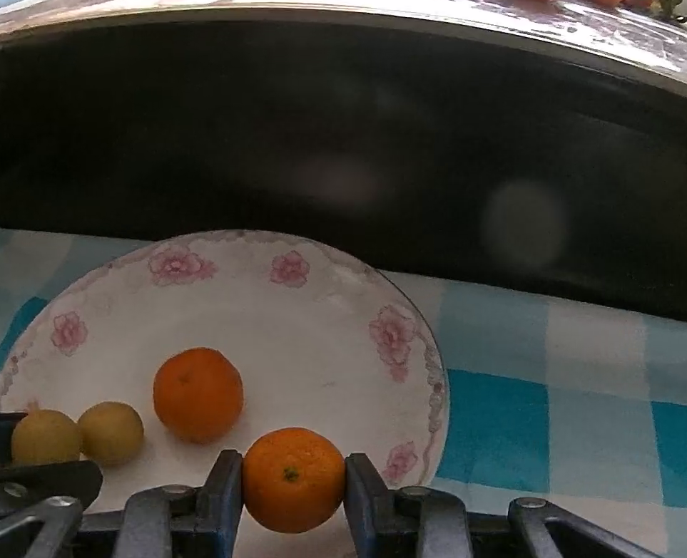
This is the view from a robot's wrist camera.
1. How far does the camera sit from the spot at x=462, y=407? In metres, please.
0.222 metres from the camera.
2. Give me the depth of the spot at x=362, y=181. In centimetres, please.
Maybe 24.3 centimetres.
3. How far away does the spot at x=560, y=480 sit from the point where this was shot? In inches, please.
7.7 inches.
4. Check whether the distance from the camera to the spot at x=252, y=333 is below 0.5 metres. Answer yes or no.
yes
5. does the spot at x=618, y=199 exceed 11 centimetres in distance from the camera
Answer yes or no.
yes
